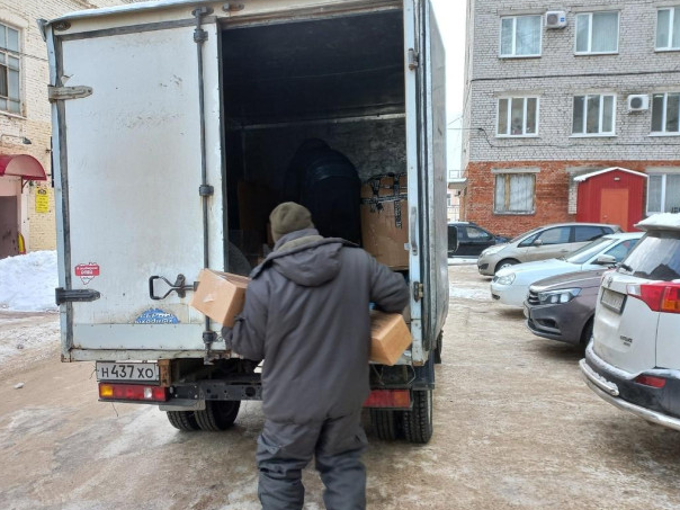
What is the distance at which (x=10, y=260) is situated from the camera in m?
12.5

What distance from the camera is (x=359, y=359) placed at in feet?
8.81

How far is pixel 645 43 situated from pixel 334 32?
2255cm

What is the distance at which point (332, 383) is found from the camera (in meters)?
2.58

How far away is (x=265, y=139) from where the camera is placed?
6901 mm

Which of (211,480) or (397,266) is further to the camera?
(397,266)

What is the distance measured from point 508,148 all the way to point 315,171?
63.9ft

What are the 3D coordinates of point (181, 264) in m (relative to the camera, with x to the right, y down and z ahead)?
(-0.97, 0.06, 3.43)

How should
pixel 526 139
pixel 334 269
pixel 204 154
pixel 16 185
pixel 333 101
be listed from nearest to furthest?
pixel 334 269 < pixel 204 154 < pixel 333 101 < pixel 16 185 < pixel 526 139

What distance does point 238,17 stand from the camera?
3.37 m

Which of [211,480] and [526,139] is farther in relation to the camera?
[526,139]

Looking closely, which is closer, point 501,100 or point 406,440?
point 406,440

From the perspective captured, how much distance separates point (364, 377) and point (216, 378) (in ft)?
4.64

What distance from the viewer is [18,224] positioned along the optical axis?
53.4 ft

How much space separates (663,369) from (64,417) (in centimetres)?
474

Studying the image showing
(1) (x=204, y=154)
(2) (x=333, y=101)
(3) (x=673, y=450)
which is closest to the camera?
(1) (x=204, y=154)

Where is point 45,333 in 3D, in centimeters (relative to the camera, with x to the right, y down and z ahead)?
(-450, 120, 845)

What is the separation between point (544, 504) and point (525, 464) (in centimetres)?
57

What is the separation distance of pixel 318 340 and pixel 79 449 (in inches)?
107

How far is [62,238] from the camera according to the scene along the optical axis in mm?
3522

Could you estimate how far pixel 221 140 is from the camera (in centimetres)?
339

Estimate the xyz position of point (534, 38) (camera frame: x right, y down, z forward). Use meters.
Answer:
(7.89, -8.81, 23.21)

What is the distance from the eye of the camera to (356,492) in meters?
2.68
